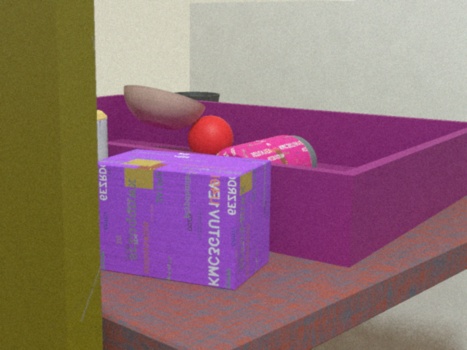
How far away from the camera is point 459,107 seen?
4.262 feet

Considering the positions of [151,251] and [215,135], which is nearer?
[151,251]

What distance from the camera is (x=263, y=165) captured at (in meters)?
0.572

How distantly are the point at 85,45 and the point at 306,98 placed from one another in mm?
1219

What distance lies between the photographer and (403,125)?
3.131ft

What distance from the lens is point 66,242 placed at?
1.089ft

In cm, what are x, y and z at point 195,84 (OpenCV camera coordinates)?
(-8.9, -21.2, 173.1)

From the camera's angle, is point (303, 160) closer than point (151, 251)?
No

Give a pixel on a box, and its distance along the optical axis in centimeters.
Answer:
[184, 216], 54.3 centimeters

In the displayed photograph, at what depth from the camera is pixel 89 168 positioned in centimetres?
33.6

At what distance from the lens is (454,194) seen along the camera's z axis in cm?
81.2

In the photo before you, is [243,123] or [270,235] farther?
[243,123]

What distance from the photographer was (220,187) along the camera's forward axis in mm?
528

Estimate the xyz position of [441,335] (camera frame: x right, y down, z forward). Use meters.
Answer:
(0.387, 0.299, 1.385)

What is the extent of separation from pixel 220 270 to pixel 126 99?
51.0 cm

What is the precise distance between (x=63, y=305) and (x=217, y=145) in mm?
674

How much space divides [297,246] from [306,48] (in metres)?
0.946

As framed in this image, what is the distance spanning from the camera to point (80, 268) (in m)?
0.340
